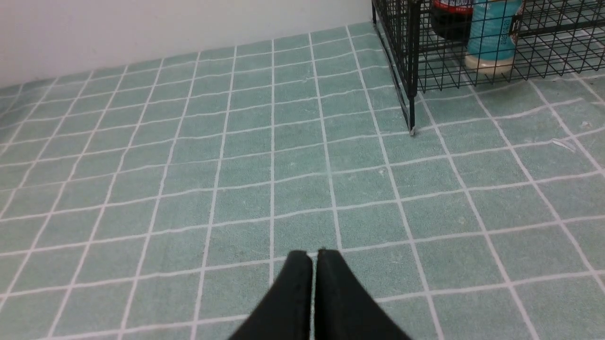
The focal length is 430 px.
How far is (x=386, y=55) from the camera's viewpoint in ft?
1.560

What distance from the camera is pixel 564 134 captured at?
0.341 metres

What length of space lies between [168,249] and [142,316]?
52 millimetres

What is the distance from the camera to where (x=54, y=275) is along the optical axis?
30.0cm

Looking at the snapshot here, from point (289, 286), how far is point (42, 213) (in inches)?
13.29

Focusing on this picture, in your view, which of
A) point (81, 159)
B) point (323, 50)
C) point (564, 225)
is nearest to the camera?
point (564, 225)

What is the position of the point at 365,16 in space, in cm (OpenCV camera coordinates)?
(7.8, -20.5, 55.0)

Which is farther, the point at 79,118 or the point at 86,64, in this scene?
the point at 86,64

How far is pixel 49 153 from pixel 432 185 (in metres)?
0.362

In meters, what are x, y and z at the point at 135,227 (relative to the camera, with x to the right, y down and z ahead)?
(-0.129, 0.040, 0.326)

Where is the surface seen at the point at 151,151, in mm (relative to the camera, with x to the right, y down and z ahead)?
(-143, -23, 402)

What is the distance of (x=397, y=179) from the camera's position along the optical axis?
0.328m

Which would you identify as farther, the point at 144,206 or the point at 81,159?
the point at 81,159

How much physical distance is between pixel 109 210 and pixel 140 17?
0.954ft

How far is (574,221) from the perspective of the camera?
277 mm

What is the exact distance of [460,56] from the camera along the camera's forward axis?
1.475ft

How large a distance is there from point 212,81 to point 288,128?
0.471ft

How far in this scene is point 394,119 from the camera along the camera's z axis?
0.386 m

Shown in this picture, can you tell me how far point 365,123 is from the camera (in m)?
0.388

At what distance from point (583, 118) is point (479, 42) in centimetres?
10.9

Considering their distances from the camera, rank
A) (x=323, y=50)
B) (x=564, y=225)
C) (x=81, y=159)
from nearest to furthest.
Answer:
(x=564, y=225) → (x=81, y=159) → (x=323, y=50)

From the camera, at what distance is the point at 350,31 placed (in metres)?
0.539

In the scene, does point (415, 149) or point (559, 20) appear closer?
point (415, 149)
